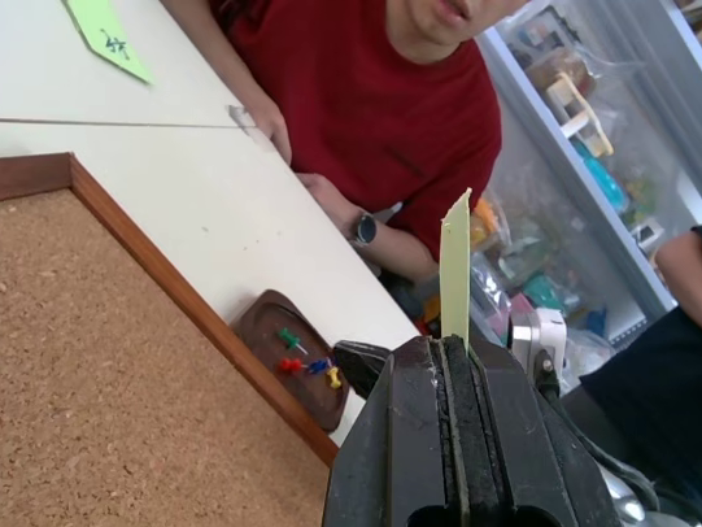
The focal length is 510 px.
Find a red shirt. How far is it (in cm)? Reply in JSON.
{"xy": [399, 104], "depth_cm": 74.2}
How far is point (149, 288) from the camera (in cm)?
24.3
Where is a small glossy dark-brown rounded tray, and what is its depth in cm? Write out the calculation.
Position in the image: (293, 378)
Endpoints: (251, 305), (343, 406)
Size in the image = sqrt((343 - 251)^2 + (406 - 305)^2) = 137 px
Physical size: about 9.1 cm
Distance = focal length * physical size / size in the image = 510 * 9.1 / 137 = 33.9 cm
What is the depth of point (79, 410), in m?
0.17
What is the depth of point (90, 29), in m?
0.37
